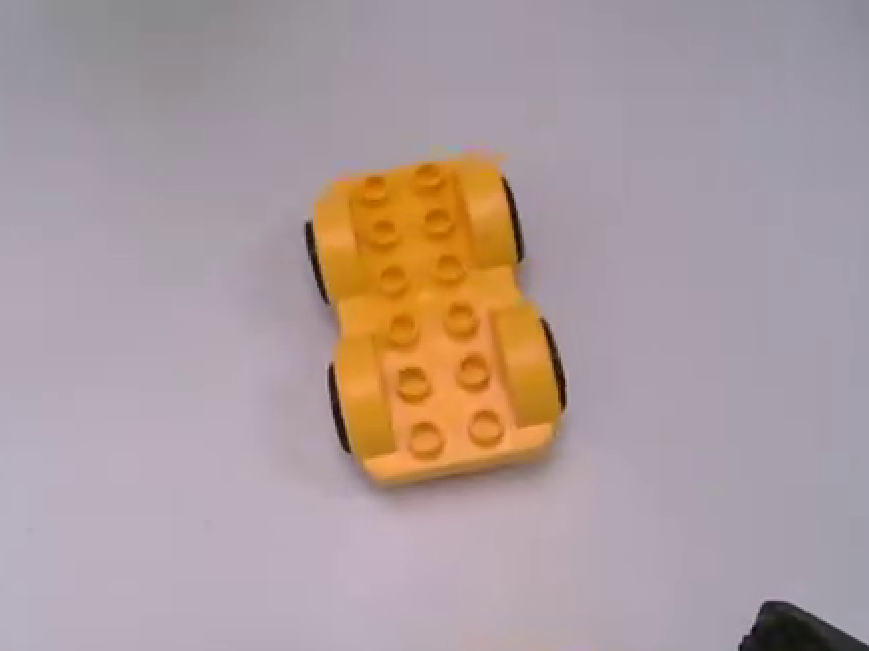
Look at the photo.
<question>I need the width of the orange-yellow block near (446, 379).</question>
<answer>I'd estimate 5.2 centimetres.</answer>
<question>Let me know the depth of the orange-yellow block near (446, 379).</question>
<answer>21.1 centimetres or so.</answer>
